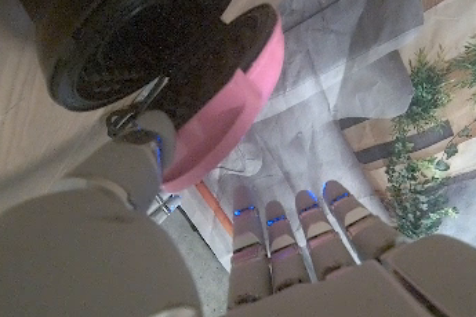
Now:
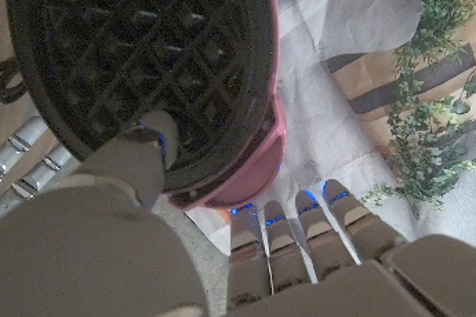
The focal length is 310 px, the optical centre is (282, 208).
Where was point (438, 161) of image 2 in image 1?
[424, 207]
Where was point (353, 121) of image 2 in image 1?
[357, 169]
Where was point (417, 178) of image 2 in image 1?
[408, 219]
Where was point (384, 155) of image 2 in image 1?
[381, 198]
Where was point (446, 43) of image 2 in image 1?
[430, 118]
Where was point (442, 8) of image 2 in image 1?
[427, 94]
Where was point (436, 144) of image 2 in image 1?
[423, 192]
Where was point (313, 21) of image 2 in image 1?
[330, 90]
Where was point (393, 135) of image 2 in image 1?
[389, 183]
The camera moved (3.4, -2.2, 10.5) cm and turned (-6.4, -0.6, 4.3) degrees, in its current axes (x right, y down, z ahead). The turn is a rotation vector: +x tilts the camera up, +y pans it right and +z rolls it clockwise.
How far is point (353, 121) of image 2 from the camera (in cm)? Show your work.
Match in image 1: (357, 169)
Lens distortion: small, but non-square pixels can throw off triangulation
Depth by eye ~ 55.5 cm
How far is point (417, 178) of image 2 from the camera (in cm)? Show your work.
Match in image 1: (408, 219)
Lens distortion: small
With the camera's turn undone = (408, 219) rotated by (6.4, 0.6, -4.3) degrees = (411, 175)
Parallax in x = 411 - 417 = -6 px, too small to triangulate
Depth by eye ~ 53.8 cm
